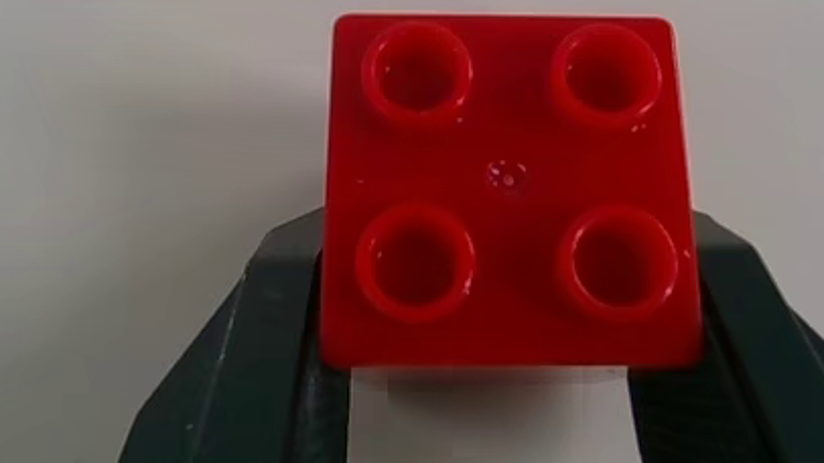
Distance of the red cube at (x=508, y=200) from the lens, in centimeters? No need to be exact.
Approximately 7 cm.
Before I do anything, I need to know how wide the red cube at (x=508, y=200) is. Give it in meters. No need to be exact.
Approximately 0.03 m.
